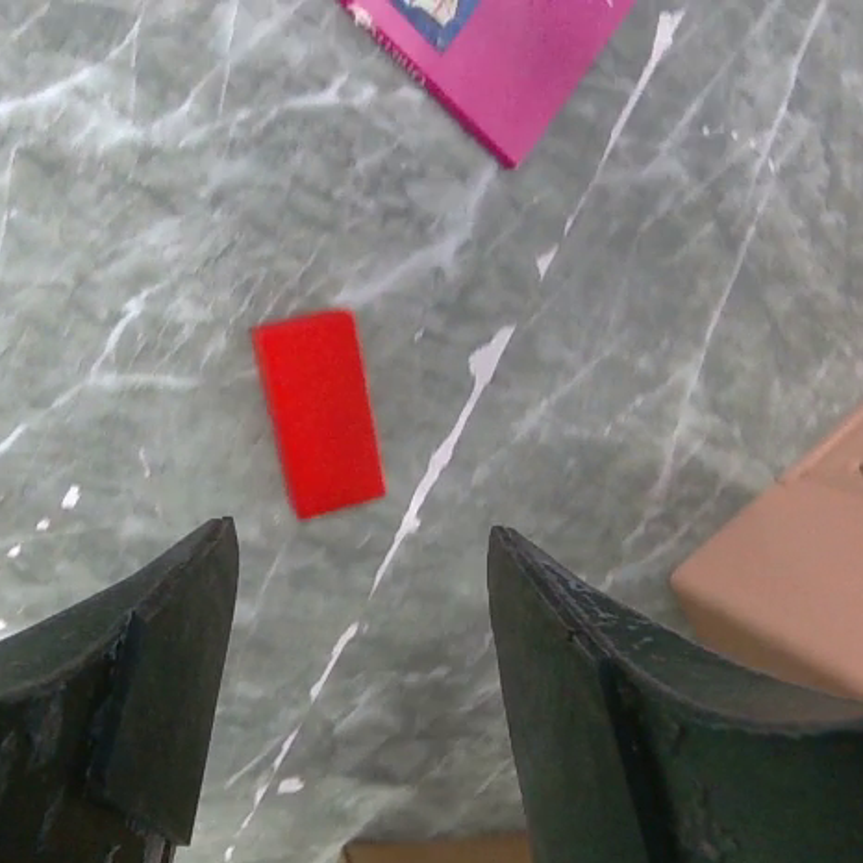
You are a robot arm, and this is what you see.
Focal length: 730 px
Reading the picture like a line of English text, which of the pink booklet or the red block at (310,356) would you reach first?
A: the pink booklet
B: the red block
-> B
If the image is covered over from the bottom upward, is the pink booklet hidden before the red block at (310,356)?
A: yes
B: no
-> B
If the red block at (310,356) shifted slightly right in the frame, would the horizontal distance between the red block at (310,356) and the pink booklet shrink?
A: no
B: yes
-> B
